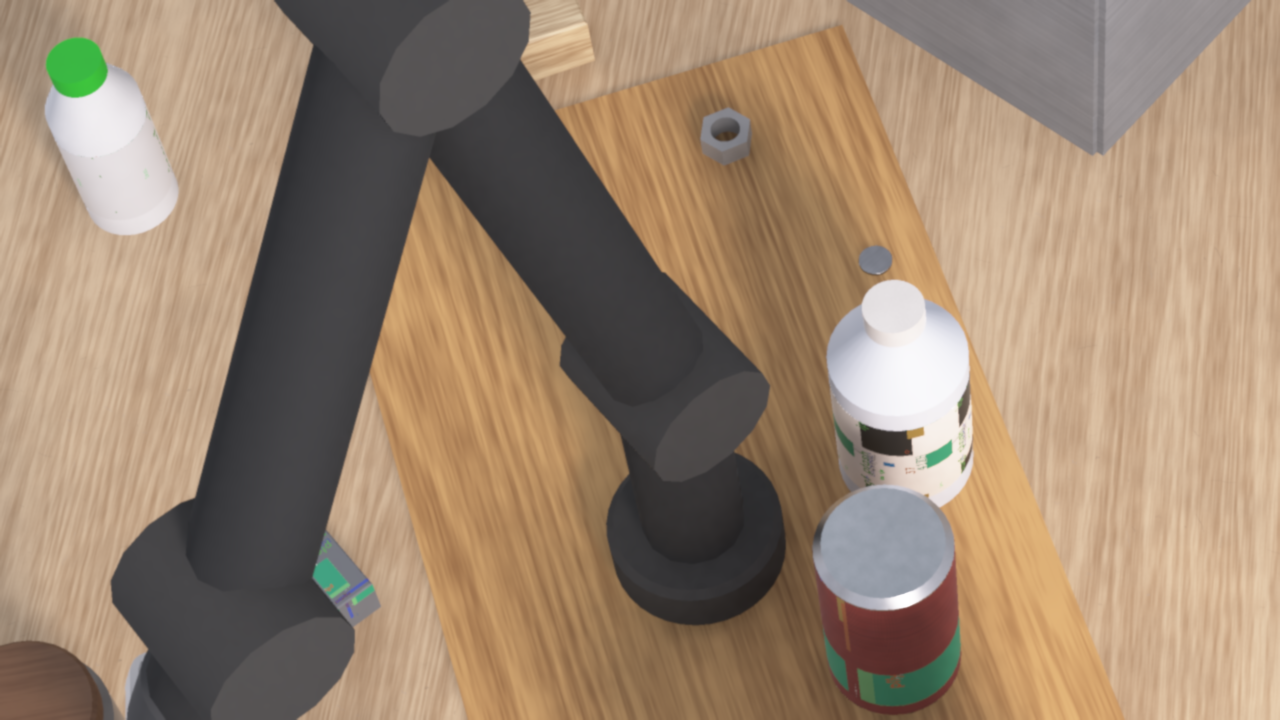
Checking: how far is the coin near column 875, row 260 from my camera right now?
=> 173 cm
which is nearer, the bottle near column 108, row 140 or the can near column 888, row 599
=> the can
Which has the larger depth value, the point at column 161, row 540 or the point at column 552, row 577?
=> the point at column 552, row 577
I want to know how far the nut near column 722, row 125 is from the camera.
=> 178 cm
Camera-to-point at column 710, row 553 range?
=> 160 cm
